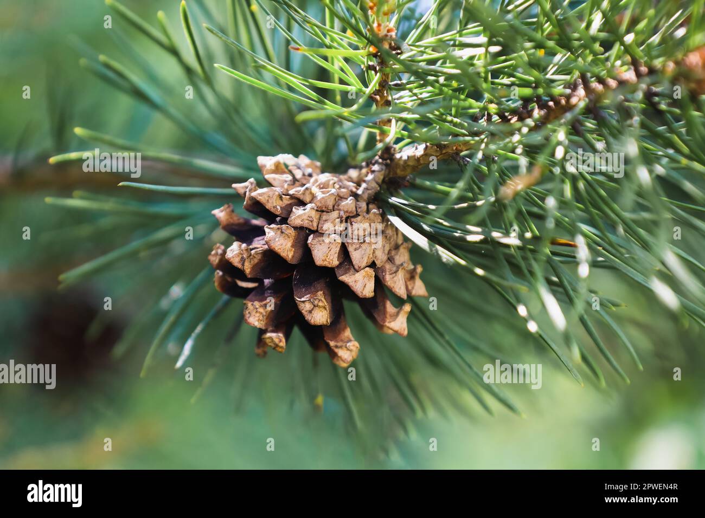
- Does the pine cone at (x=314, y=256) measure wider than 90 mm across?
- no
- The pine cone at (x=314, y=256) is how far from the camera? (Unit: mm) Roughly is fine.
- 125 mm
